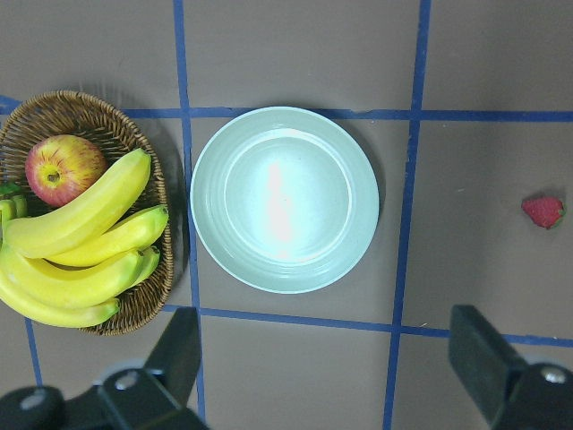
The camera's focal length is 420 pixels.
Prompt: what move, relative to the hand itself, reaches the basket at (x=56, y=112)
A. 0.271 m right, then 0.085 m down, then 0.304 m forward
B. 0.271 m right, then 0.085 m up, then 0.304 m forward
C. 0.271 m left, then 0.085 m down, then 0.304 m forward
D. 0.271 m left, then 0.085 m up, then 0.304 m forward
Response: D.

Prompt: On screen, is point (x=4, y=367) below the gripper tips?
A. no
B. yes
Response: B.

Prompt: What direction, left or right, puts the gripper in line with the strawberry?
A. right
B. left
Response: A.

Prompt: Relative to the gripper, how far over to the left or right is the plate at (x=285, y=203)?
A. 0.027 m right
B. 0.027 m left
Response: B.

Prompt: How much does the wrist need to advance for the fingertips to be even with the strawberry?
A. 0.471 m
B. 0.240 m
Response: B.

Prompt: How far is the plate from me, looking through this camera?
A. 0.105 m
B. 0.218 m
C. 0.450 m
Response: C.

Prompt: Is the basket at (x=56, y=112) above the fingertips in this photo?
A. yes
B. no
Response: A.

